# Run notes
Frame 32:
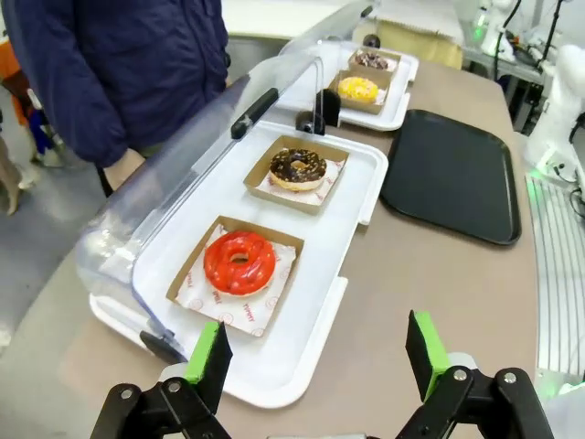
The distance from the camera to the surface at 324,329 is 360 mm.
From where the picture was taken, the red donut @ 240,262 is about 435 mm away.
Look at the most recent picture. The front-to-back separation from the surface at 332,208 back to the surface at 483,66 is 1216 mm.
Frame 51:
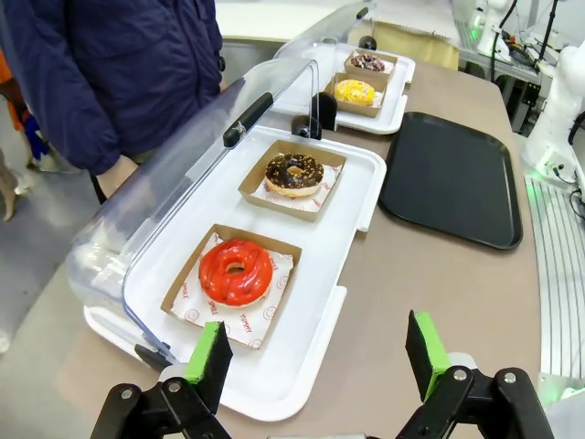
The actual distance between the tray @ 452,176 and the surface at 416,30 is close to 1226 mm.
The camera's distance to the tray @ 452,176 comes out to 567 mm.
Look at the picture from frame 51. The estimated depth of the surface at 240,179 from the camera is 550 mm.
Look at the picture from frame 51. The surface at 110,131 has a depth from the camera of 516 mm.
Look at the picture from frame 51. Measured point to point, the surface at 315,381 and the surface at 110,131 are 521 mm apart.
